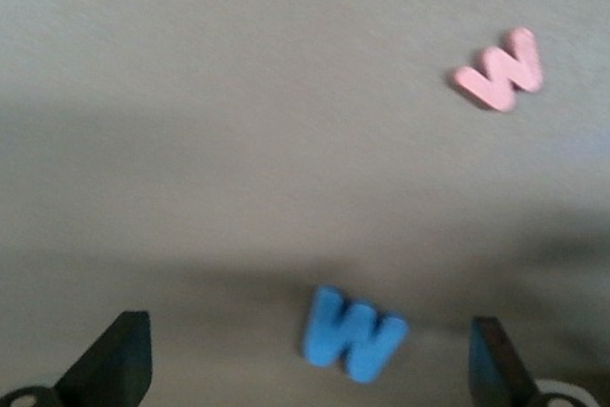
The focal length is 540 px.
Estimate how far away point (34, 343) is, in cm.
21.4
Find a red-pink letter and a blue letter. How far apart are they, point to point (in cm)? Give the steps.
Red-pink letter: at (500, 72), depth ≈ 21.7 cm
Blue letter: at (351, 332), depth ≈ 22.0 cm
Difference in the image plane ≈ 12.1 cm
Depth difference = 22.0 - 21.7 = 0.3 cm
Total distance = sqrt(difference in the image plane^2 + depth difference^2) = sqrt(12.1^2 + 0.3^2) = 12.1 cm
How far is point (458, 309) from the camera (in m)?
0.231
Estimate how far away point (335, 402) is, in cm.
22.9
